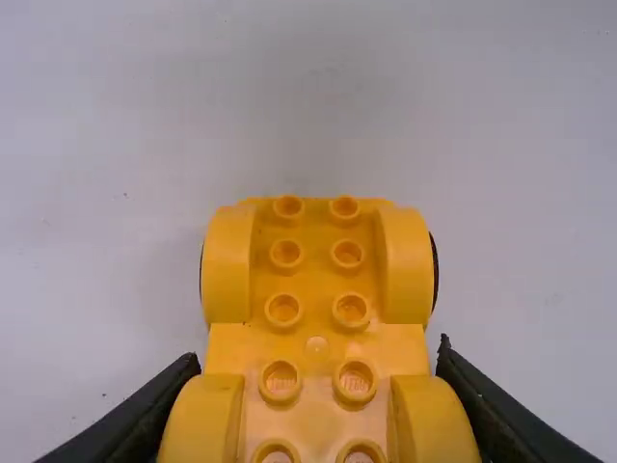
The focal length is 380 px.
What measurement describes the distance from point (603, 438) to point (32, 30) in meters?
0.34

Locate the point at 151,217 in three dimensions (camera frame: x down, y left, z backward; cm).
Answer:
(-0.7, 6.2, -14.1)

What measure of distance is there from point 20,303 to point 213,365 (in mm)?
84

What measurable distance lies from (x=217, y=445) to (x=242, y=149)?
0.12m

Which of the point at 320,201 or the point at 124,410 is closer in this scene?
the point at 124,410

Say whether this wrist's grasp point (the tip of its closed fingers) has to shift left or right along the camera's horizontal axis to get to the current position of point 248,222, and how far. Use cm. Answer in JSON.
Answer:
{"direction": "left", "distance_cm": 1.7}

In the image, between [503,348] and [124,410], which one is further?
[503,348]

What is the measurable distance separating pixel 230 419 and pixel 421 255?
0.05 meters

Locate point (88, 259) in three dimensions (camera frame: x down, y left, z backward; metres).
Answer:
(0.009, 0.080, -0.131)

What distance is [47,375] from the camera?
0.351 feet

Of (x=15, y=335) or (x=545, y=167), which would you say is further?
(x=545, y=167)

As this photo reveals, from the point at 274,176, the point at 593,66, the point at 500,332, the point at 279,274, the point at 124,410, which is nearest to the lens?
the point at 124,410

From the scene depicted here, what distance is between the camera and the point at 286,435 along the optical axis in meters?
0.07

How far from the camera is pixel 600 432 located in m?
0.10

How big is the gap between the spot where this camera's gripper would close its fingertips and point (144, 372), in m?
0.05

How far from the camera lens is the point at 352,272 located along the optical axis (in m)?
0.09

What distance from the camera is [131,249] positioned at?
133mm

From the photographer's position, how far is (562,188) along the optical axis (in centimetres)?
14.7

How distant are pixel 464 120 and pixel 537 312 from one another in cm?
9.6

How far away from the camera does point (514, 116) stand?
174 millimetres

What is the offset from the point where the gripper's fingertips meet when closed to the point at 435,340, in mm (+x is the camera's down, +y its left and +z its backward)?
(-3, -35, -17)

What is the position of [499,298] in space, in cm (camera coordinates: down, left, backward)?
(2.0, -5.8, -11.9)

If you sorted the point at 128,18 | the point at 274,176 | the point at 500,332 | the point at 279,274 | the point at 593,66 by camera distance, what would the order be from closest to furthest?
the point at 279,274 < the point at 500,332 < the point at 274,176 < the point at 593,66 < the point at 128,18

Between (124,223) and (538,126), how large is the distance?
0.592 ft

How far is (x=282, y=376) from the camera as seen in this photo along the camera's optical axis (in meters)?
0.08

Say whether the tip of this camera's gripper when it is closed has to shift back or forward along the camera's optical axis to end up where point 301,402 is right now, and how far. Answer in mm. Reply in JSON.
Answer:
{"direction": "back", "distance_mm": 18}

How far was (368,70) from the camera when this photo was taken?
0.20 metres
